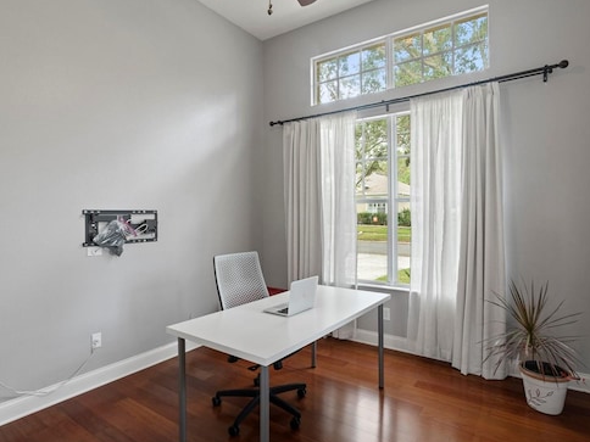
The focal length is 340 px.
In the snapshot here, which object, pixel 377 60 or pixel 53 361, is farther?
pixel 377 60

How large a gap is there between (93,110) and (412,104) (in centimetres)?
262

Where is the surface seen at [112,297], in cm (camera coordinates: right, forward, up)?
(-143, 292, -60)

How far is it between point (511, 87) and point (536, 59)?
254mm

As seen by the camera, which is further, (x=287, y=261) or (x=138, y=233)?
(x=287, y=261)

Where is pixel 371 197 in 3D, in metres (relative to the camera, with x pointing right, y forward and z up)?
(0.79, 3.38, 0.24)

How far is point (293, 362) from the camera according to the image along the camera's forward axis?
3060mm

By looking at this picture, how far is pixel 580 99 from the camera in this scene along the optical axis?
219cm

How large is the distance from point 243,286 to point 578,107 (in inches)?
110

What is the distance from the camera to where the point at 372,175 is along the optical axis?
3.38 m

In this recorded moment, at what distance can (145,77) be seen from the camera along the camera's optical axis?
3060 mm

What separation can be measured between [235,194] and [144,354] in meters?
1.75

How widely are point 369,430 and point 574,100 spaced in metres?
2.65

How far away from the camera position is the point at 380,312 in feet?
8.12

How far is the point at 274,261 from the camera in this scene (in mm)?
4126

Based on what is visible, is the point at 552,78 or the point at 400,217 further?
the point at 400,217

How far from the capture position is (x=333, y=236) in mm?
3475

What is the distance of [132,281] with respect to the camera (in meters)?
3.04

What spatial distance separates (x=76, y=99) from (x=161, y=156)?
748mm

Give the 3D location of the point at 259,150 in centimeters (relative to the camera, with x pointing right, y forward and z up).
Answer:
(-41, 417, 87)

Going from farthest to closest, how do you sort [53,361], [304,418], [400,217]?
[400,217] → [53,361] → [304,418]

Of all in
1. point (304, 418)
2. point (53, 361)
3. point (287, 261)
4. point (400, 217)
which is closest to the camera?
point (304, 418)

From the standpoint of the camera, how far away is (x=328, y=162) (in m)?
3.52
